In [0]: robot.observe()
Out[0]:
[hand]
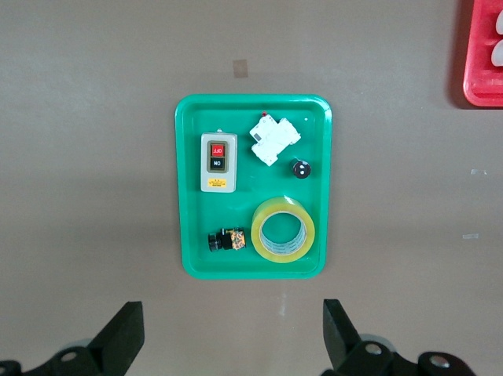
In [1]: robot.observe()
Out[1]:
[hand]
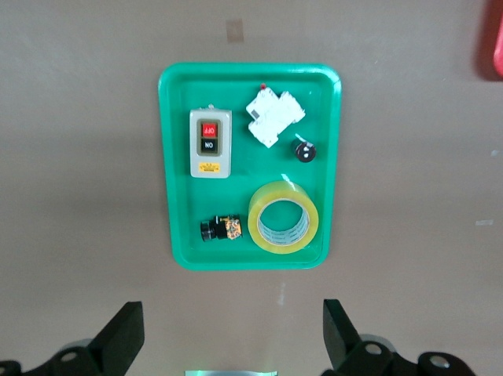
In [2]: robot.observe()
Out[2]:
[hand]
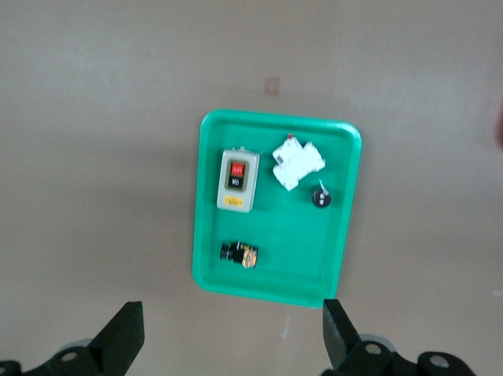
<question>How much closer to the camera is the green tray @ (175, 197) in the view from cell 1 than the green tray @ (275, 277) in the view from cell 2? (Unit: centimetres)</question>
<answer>9.4cm</answer>
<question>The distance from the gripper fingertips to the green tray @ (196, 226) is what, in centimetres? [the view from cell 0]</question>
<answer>approximately 41.4cm</answer>
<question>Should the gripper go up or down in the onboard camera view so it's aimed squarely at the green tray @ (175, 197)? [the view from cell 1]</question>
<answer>up</answer>
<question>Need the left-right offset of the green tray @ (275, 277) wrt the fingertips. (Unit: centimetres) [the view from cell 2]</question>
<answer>right: 5.0cm</answer>
